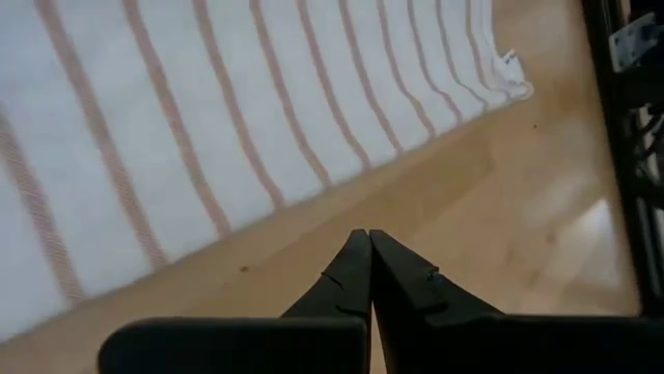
Question: Does the point at (243, 300) appear closer to the camera than the point at (55, 312) in this picture?
Answer: No

Question: Does the point at (145, 32) appear closer to the camera than the point at (15, 248) in this picture?
Answer: No

Question: Does the point at (81, 102) appear closer to the camera than the point at (335, 241) in this picture?
Answer: Yes

Question: please estimate depth for the point at (183, 252)
Answer: I'd say 175 mm.

Question: So how far is the point at (81, 102) from the point at (243, 300)?
Answer: That's roughly 128 mm.

Question: Not the pixel distance, the real one: how far is the point at (335, 241) from the point at (55, 312)?
Answer: Somewhere around 149 mm.

Question: Between the point at (15, 248) and the point at (183, 252), how far is it?
Answer: It's about 66 mm.

